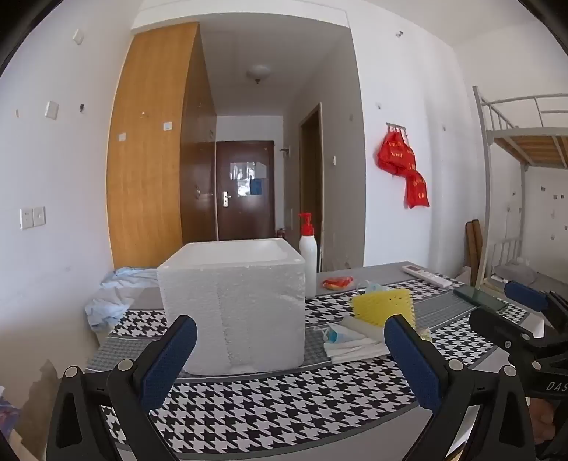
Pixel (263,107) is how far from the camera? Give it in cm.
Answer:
The camera is 341.3 centimeters from pixel (263,107).
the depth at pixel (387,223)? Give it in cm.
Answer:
Roughly 157.8 centimeters.
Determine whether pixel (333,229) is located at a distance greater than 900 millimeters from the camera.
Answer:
Yep.
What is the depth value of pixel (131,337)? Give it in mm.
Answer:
The depth is 323 millimeters.
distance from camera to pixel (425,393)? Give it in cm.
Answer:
5.5 centimeters, roughly.
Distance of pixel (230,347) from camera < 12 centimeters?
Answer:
Nope.
